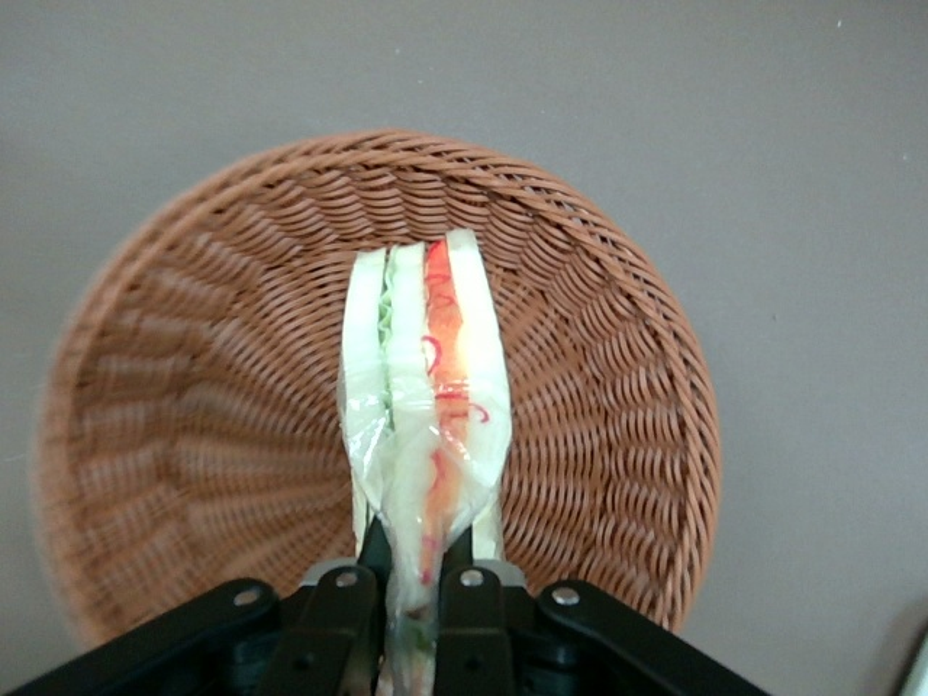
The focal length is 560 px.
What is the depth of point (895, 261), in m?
0.306
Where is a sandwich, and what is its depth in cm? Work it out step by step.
Location: (428, 390)
Edge pixels: (353, 472), (506, 455)
Size in pixels = sqrt((506 - 353)^2 + (472 - 455)^2) = 154 px
Real size ≈ 3.9 cm
Depth = focal length * real size / size in pixels = 560 * 3.9 / 154 = 14.2 cm
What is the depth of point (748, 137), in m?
0.299
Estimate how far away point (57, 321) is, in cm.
28.5
